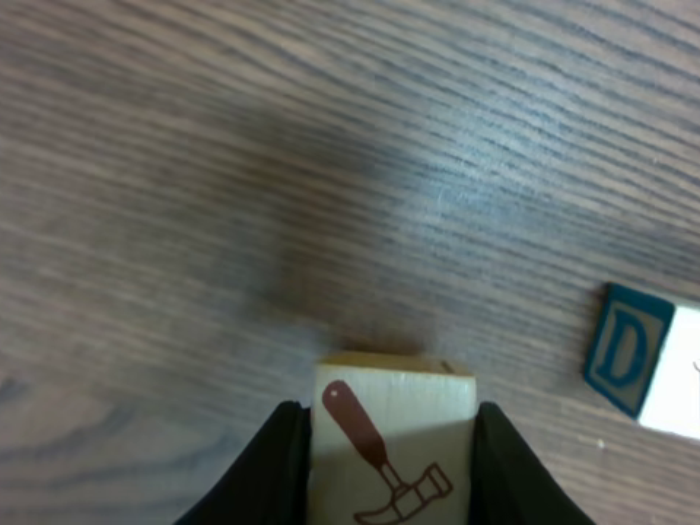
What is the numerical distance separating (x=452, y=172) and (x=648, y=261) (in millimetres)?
61

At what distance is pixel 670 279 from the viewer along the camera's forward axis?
129 millimetres

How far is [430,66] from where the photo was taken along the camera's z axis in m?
0.124

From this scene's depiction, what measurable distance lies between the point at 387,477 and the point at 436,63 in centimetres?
10.0

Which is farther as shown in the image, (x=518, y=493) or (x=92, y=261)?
(x=92, y=261)

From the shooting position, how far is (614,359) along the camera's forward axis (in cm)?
11.9

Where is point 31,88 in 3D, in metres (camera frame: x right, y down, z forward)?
(-0.083, -0.045, 0.127)

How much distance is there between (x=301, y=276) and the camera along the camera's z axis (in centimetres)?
13.1

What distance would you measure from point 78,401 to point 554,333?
136mm

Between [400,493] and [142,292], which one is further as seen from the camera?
[142,292]

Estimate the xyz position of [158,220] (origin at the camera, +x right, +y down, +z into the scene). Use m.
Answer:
(-0.051, -0.011, 0.130)

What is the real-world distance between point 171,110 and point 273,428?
8.8 cm

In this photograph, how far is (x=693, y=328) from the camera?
3.98 inches

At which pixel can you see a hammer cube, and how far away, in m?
(393, 444), 0.082 m

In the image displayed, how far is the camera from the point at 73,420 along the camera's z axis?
138 millimetres

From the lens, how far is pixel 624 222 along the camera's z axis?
12.7 centimetres

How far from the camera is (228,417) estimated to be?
13.7cm
